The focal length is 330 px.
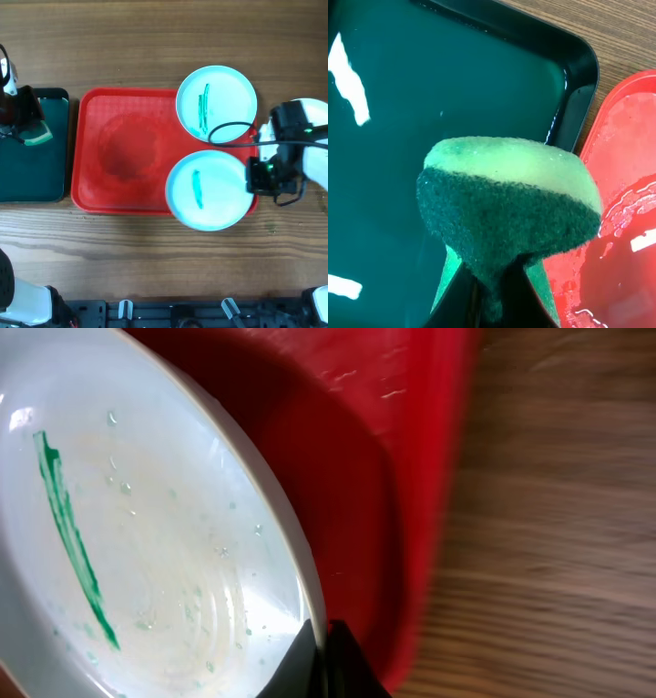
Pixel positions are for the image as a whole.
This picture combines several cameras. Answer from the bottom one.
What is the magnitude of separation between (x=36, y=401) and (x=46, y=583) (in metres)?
0.090

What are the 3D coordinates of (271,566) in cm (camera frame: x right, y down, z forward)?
(-1.8, 1.9, 11.2)

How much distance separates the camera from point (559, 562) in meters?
0.092

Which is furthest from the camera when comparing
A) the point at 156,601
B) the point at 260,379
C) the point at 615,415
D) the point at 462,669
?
the point at 156,601

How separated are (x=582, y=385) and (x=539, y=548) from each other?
43 millimetres

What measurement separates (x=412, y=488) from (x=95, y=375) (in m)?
0.118

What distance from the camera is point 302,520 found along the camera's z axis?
11.6 cm

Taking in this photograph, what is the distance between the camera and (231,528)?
11.6 cm

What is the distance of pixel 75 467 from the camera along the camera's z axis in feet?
0.457

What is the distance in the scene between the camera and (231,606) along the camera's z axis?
12.6cm

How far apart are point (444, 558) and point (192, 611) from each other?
0.100m

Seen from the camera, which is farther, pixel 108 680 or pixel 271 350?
pixel 108 680

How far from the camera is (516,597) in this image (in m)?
0.100

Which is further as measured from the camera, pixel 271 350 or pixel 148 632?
pixel 148 632

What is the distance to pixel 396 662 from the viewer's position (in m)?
0.127

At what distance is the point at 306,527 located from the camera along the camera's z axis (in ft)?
0.382

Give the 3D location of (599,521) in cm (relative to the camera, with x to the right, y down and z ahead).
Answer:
(7.0, 0.3, 8.4)
